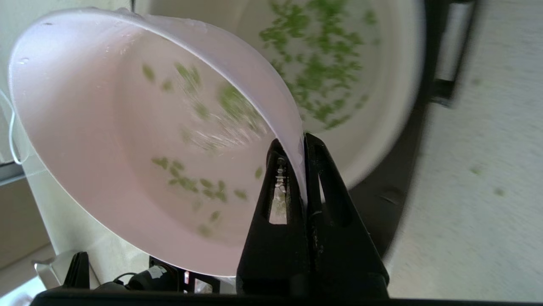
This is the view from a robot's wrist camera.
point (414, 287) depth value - 394 mm
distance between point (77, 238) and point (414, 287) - 1068 mm
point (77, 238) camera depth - 961 mm
